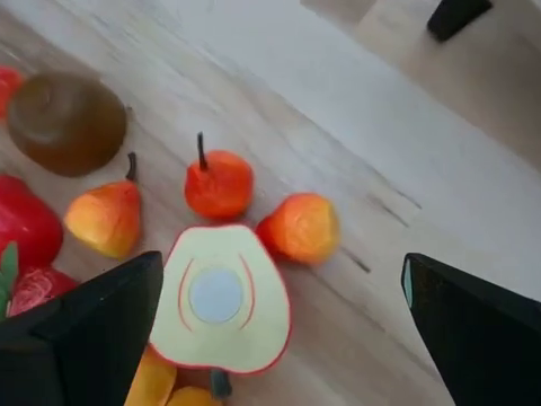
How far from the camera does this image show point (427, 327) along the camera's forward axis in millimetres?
96

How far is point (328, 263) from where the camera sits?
164 millimetres

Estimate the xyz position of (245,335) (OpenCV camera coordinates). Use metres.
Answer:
(-0.009, 0.048, 0.133)

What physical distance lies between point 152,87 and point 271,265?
0.109 meters

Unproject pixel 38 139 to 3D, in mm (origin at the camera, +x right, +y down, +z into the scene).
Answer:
(-101, -28, 153)

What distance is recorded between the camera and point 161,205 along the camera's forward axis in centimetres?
17.3

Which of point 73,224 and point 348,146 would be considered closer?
point 73,224

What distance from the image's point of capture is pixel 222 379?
13.2 cm

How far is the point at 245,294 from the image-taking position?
0.452 feet

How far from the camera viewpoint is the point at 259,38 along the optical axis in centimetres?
18.0

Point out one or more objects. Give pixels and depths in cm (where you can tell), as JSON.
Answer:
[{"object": "halved apple", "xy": [218, 298], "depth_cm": 13.8}, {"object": "orange-yellow pear", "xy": [105, 220], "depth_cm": 14.8}, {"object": "peach-coloured fruit", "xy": [302, 227], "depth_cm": 13.9}, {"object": "brown kiwi", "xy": [67, 122], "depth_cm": 15.3}, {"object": "stem", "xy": [201, 147]}]

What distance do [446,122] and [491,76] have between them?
1.16 inches

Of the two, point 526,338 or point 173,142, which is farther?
point 173,142

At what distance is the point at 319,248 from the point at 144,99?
0.374 feet

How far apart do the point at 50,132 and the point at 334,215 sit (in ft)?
0.412

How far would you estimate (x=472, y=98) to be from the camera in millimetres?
169

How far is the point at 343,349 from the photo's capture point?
0.159m

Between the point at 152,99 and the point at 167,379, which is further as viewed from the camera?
the point at 152,99
